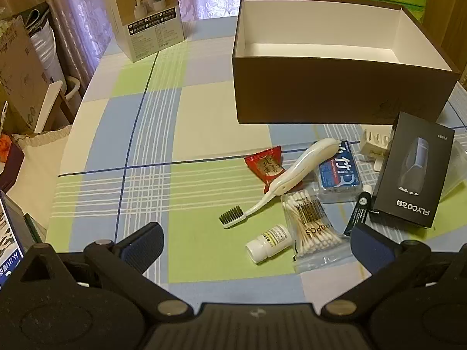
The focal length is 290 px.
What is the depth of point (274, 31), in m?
0.563
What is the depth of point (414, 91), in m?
0.376
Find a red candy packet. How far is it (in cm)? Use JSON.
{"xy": [264, 164], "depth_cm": 36.6}
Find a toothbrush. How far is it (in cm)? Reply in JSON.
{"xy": [322, 150], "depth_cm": 34.9}
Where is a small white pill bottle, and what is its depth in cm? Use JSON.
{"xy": [275, 239], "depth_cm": 29.8}
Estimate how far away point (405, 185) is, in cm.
30.0
